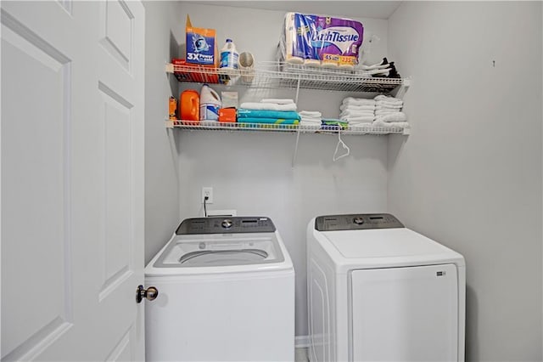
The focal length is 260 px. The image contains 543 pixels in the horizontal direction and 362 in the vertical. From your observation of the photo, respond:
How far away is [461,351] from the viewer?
130 cm

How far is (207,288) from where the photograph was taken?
3.86 feet

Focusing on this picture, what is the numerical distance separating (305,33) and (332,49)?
0.21 meters

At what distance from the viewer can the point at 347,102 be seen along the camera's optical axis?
2.04 metres

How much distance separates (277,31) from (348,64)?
712mm

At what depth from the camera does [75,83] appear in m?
0.63

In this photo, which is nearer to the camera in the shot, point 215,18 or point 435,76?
point 435,76

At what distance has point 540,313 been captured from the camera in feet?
3.51

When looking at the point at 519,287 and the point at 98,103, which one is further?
the point at 519,287

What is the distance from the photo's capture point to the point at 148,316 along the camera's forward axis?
117cm

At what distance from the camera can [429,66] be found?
1714mm

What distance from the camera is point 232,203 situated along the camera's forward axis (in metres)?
2.12

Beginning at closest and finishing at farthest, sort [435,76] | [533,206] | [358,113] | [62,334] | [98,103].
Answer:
[62,334], [98,103], [533,206], [435,76], [358,113]

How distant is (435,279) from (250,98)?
5.71 ft

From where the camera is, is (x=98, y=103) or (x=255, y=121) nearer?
(x=98, y=103)

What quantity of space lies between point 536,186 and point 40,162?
5.48ft

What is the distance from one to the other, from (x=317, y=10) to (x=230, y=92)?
100cm

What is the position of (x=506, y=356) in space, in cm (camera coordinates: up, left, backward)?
(-82, -110, -122)

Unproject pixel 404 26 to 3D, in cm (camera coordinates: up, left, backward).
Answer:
(119, -103, -201)

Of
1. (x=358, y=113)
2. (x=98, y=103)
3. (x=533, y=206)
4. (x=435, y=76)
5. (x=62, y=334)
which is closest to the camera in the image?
(x=62, y=334)

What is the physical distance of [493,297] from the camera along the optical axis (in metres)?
1.28

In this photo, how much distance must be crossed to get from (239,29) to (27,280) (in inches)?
84.7

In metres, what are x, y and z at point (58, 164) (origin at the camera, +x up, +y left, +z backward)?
(0.04, 0.47, -0.57)
